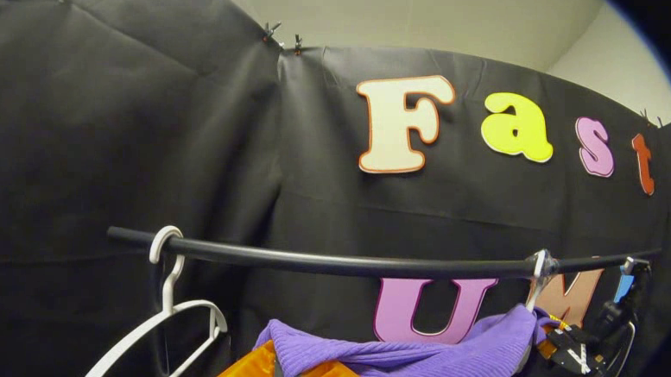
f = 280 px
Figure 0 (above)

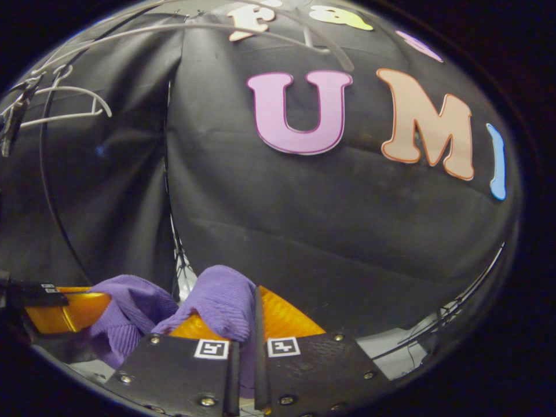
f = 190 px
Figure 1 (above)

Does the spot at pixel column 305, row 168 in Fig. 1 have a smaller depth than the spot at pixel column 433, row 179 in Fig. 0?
yes
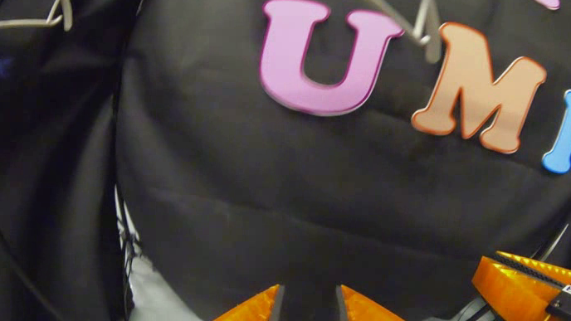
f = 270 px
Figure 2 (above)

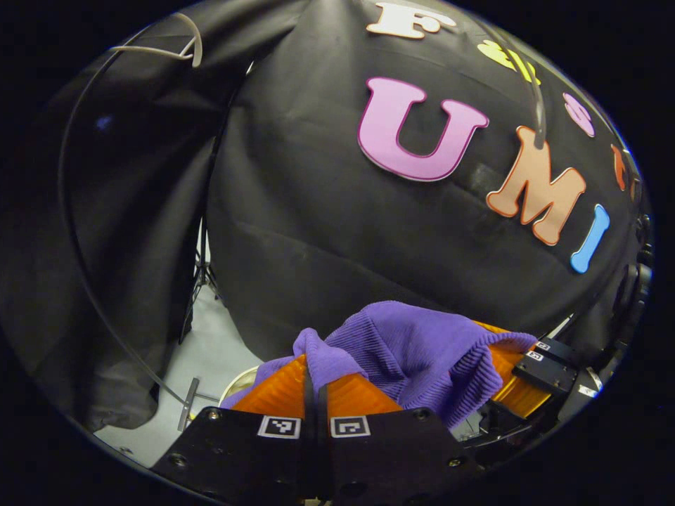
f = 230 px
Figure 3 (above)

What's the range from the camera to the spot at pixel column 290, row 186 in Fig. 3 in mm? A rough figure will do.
544 mm
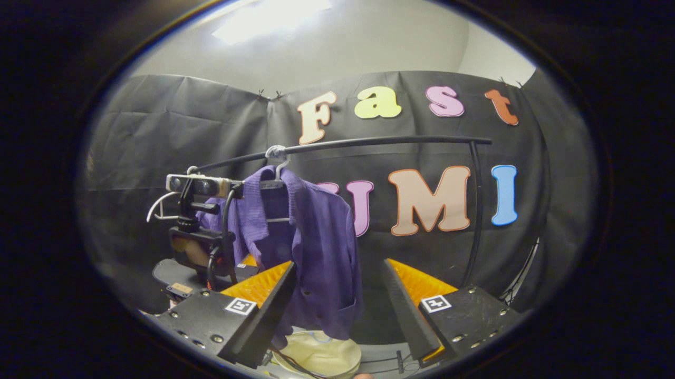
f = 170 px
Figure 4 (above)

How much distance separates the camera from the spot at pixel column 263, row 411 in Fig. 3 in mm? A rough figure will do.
69 mm
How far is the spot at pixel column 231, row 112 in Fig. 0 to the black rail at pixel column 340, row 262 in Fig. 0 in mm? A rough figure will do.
498 mm
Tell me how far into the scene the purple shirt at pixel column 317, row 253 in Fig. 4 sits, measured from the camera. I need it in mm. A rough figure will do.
399 mm
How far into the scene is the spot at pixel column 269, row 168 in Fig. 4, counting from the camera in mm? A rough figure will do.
355 mm
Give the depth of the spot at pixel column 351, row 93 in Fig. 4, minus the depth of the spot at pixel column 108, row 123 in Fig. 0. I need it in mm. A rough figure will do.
552 mm
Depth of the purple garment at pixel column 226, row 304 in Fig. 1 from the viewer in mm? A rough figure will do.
101 mm
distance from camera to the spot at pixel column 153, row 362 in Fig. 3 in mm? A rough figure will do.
486 mm
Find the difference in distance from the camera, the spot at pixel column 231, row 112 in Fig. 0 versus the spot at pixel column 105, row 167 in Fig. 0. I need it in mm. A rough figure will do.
293 mm
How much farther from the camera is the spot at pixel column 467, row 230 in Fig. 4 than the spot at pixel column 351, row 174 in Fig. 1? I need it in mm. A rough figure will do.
94 mm
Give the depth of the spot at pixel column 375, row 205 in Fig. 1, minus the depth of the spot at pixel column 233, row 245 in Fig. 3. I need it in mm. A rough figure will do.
-172 mm
